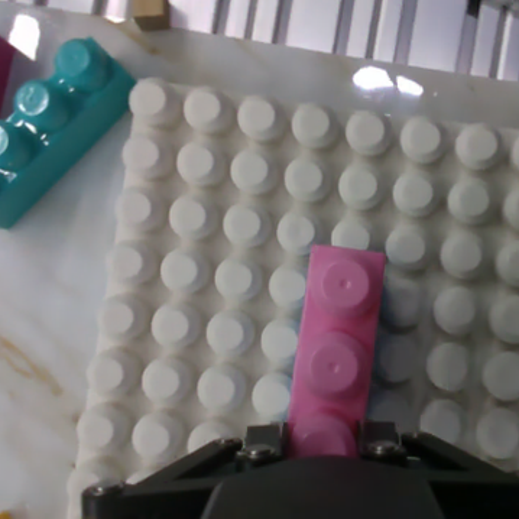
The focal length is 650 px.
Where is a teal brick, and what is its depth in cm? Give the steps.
Pixel: (70, 106)
Opposite edges: (12, 114), (67, 169)
Size in the image = sqrt((67 - 12)^2 + (169 - 114)^2) = 78 px
Actual size ≈ 4.4 cm
Depth = focal length * actual size / size in the image = 650 * 4.4 / 78 = 36.7 cm
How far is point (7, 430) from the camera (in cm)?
41.1
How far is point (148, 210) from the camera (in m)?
0.37
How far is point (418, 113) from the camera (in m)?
0.41
